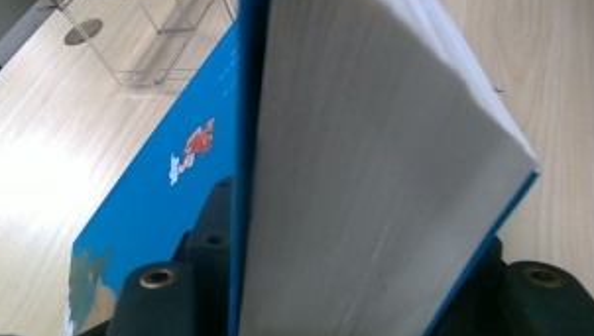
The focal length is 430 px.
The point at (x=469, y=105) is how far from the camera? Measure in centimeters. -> ~5.7 cm
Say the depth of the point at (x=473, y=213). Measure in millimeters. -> ~66 mm
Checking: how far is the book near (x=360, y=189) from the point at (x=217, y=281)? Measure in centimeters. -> ~3.3 cm
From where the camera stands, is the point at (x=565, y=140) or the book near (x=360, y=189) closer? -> the book near (x=360, y=189)
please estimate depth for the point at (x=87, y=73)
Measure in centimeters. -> ~42.3 cm
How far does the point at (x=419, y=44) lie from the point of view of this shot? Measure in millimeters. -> ~51 mm
